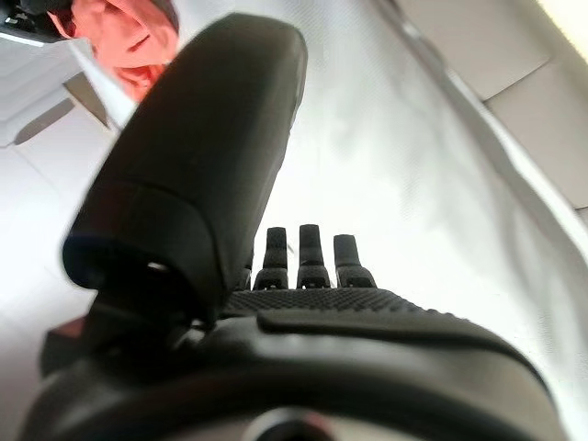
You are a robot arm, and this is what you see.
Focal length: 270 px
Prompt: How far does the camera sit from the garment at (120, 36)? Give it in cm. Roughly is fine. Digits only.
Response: 42

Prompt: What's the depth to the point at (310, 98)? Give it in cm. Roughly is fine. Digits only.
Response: 41

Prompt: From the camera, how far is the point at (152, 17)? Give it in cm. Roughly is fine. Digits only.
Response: 40

